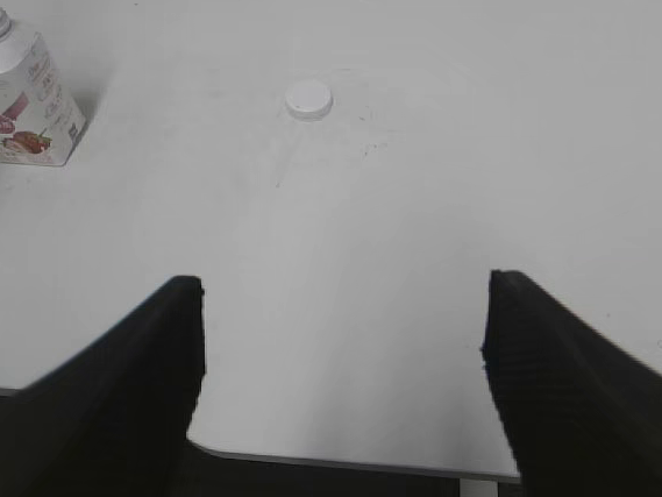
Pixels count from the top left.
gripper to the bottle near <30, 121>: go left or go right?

Left

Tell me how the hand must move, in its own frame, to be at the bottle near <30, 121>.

Left 22.2 centimeters, down 4.9 centimeters, forward 30.5 centimeters

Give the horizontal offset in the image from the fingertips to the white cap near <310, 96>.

Left 2.5 centimeters

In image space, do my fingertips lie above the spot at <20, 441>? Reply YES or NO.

YES

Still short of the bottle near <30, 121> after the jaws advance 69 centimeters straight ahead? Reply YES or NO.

NO

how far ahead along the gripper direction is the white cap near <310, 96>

38.0 centimeters

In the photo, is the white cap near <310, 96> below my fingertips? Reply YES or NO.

NO

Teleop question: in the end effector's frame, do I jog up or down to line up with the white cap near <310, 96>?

Down

